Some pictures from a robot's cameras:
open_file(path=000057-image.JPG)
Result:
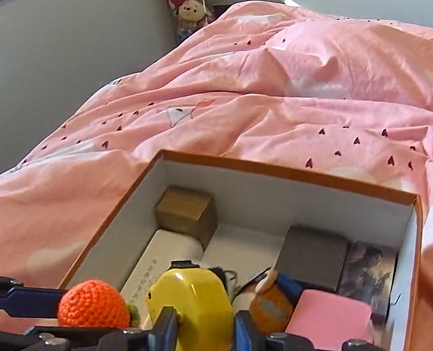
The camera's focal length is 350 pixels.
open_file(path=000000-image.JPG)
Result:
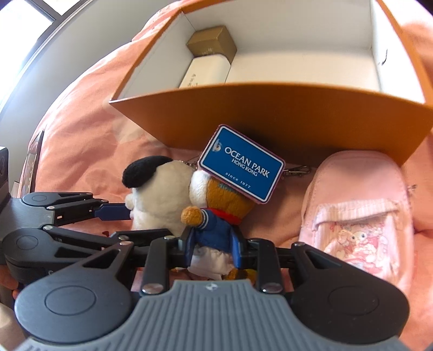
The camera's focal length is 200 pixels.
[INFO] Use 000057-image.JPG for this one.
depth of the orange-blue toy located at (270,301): 0.308 m
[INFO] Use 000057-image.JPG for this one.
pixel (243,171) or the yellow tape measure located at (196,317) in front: The yellow tape measure located at (196,317)
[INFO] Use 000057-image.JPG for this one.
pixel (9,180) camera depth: 0.427 m
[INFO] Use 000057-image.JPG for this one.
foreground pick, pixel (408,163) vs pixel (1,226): Pixel (1,226)
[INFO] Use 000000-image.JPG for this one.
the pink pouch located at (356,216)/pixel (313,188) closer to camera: The pink pouch located at (356,216)
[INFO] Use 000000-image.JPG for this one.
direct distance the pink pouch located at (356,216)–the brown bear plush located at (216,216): 0.094 m
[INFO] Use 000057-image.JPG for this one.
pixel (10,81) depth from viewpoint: 1.336 m
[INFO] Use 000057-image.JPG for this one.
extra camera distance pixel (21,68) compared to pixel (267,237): 0.932 m
